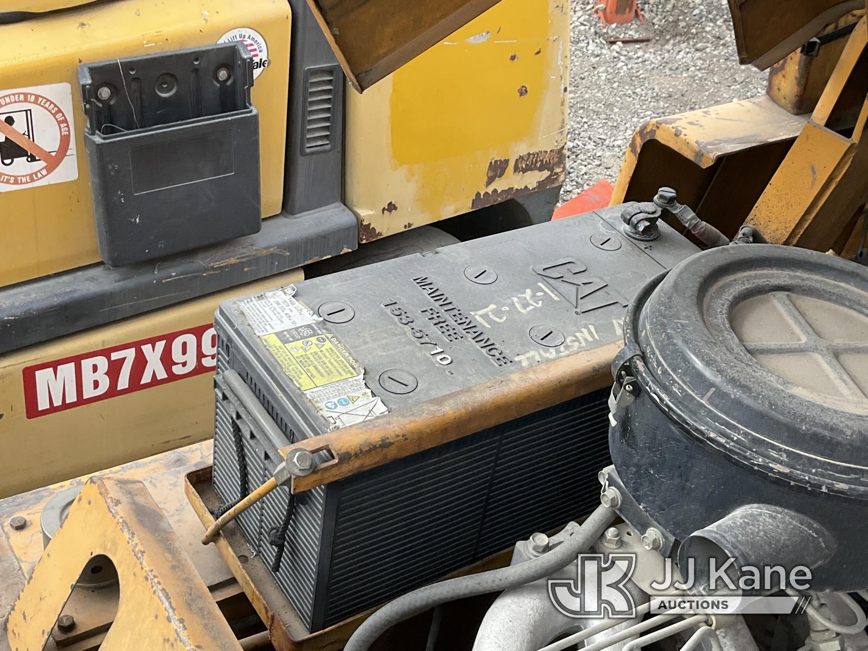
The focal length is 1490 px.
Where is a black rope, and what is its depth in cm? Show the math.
Pixel: (240, 472)
Edges: (231, 507), (237, 422)
Apparent size = √((237 - 231)² + (507 - 422)²) = 85 px
Actual size ≈ 11.2 cm
Depth = focal length · actual size / apparent size = 1490 · 11.2 / 85 = 196.3 cm
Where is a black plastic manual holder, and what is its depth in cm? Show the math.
Pixel: (172, 150)
Edges: (159, 256), (184, 49)
Apparent size = √((184 - 159)² + (256 - 49)²) = 209 px
Actual size ≈ 29.7 cm
Depth = focal length · actual size / apparent size = 1490 · 29.7 / 209 = 211.7 cm
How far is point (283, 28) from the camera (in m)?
2.200
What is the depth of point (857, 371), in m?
1.657
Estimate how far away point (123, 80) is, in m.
2.054
